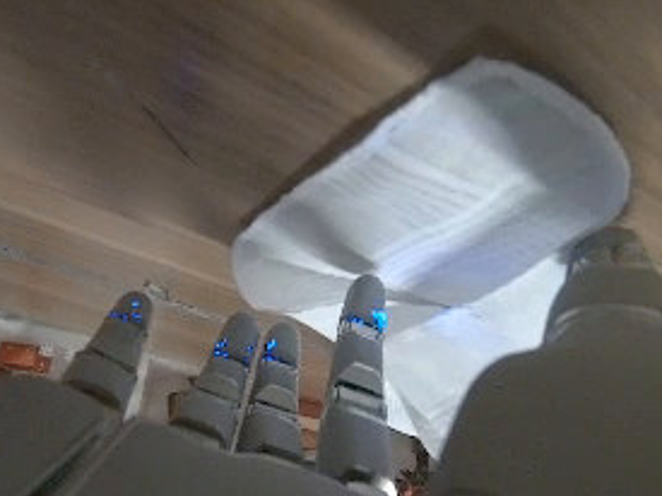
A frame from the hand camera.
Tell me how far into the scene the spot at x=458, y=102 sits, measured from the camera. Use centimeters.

11.3

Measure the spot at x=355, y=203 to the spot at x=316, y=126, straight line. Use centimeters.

2.9

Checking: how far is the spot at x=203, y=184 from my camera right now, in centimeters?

17.2

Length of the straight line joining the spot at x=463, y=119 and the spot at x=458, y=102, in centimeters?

0.5

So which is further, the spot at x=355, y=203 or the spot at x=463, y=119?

spot at x=355, y=203

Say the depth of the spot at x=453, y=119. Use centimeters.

11.7

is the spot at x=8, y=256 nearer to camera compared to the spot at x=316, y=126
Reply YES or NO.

NO

